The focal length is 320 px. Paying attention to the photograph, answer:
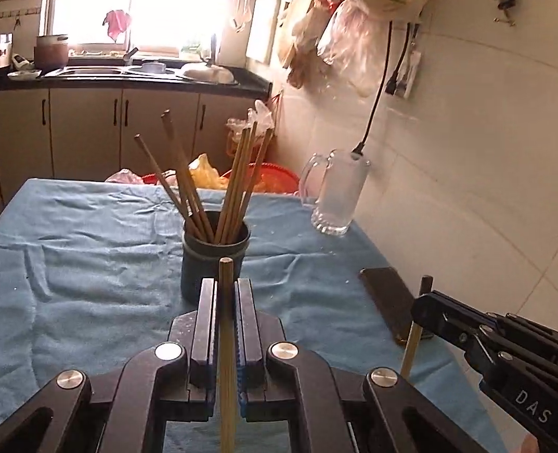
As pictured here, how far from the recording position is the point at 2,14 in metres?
1.07

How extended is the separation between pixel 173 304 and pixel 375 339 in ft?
0.93

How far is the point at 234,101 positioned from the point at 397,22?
0.98 m

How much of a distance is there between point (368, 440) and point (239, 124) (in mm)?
1424

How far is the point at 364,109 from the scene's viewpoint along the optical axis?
835 mm

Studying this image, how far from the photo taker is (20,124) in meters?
1.13

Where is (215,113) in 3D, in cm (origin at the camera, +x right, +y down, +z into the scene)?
(-30.4, -55.2, 147.5)

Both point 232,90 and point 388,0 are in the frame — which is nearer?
point 388,0

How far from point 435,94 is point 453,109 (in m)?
0.06

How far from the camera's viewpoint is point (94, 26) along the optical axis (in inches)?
58.68

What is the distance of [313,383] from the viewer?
0.07 metres

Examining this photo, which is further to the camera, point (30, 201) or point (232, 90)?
point (232, 90)

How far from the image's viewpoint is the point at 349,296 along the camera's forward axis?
1.623ft

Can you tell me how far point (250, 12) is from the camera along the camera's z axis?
157.9 cm

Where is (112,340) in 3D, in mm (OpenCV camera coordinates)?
(-184, 134, 312)

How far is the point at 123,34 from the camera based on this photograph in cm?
150.1

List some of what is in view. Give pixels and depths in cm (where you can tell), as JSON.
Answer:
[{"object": "single chopstick", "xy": [228, 405], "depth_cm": 11.3}, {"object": "red basin", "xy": [271, 176], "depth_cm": 110.4}, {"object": "dark green cup", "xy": [215, 262]}]

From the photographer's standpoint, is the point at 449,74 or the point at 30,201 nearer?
the point at 30,201
